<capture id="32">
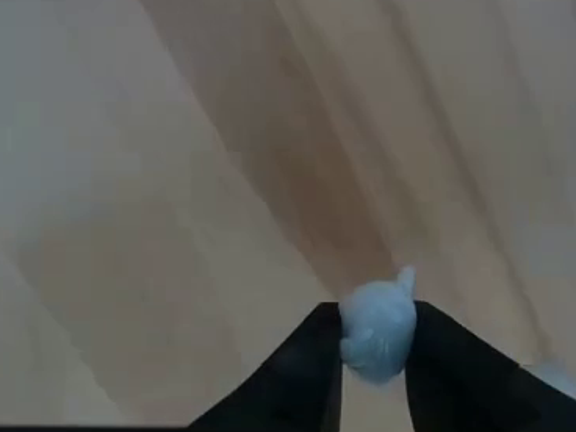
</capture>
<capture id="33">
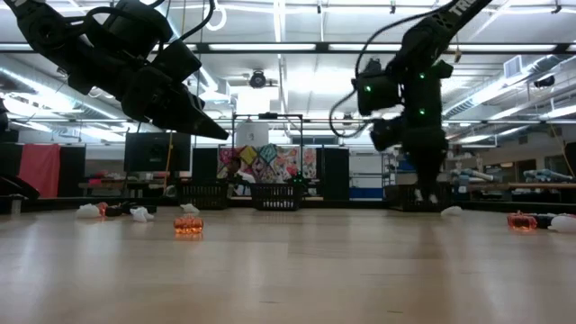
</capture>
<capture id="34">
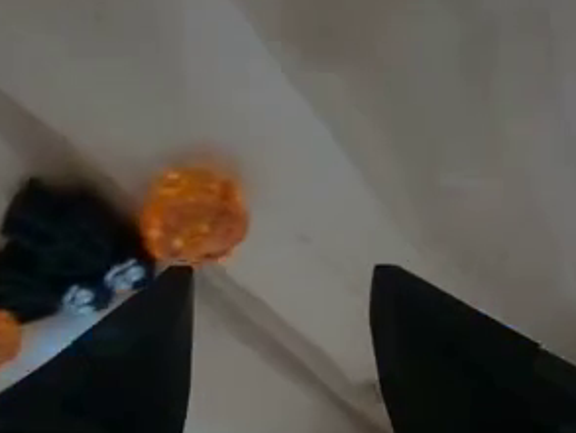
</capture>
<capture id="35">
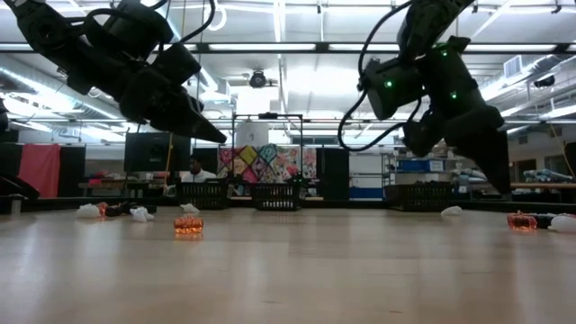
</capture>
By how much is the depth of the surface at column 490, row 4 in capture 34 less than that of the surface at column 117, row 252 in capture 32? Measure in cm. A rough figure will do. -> 2 cm
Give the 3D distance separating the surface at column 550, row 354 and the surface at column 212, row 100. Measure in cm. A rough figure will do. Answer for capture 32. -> approximately 11 cm
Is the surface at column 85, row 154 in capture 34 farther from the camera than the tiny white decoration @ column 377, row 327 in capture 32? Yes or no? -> yes
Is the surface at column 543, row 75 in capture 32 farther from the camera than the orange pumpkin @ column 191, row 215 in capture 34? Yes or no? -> no
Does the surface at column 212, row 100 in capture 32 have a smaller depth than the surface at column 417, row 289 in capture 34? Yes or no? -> no
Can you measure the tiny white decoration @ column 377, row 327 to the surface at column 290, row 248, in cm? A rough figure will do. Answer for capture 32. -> approximately 5 cm
